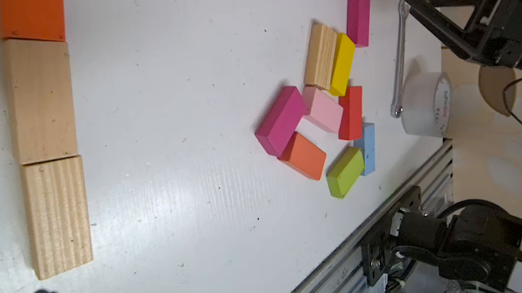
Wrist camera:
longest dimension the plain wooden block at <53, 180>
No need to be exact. Around 6 centimetres.
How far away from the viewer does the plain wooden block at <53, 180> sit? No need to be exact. Around 18 centimetres.
